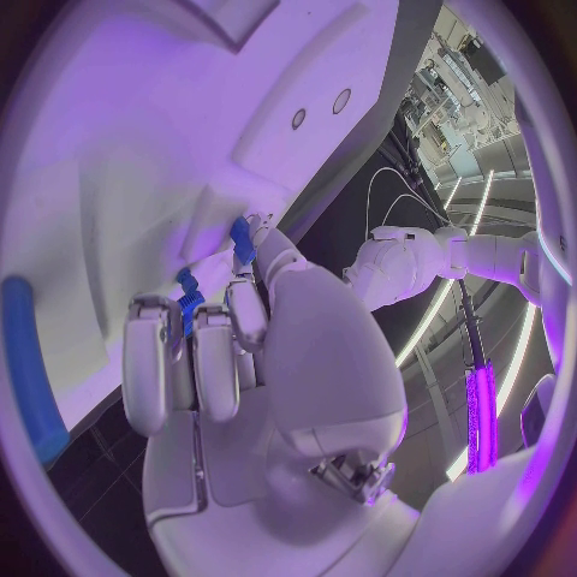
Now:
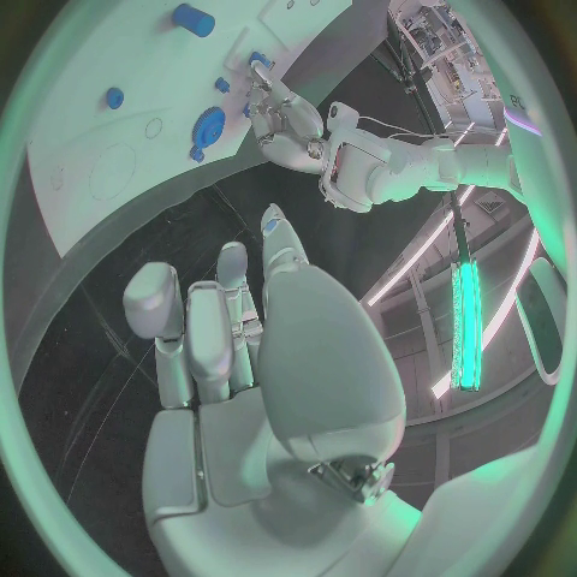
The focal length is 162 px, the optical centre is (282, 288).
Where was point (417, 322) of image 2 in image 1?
[426, 397]
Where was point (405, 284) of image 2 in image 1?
[411, 357]
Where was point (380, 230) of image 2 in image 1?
[385, 324]
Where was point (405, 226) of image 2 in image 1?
[411, 314]
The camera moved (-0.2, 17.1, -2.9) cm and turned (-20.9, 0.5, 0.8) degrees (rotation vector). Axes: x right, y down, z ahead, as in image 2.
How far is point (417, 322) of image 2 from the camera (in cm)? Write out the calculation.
Match in image 1: (426, 397)
Lens distortion: too large to triangulate
Depth by eye: about 218.1 cm
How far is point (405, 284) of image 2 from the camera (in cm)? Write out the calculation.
Match in image 1: (411, 357)
Lens distortion: too large to triangulate
Depth by eye: about 271.5 cm
